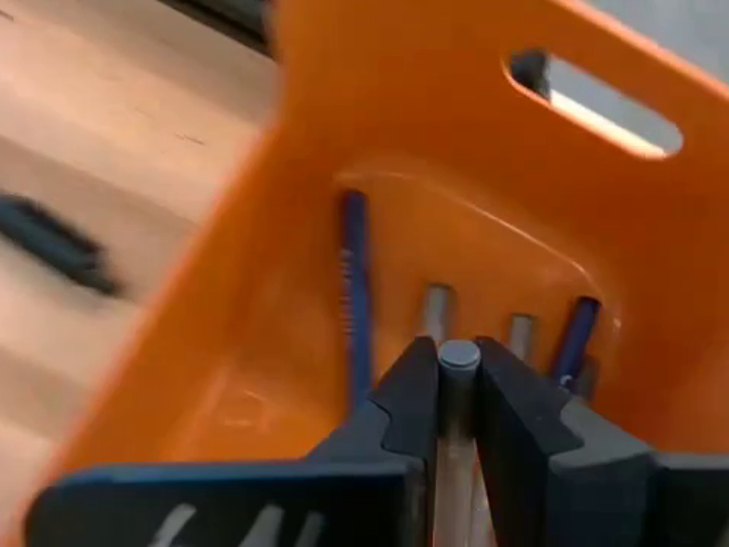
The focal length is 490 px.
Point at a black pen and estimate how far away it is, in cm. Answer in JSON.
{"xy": [12, 213], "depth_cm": 15.0}
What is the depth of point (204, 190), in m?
0.17
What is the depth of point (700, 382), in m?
0.15
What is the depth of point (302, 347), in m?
0.16
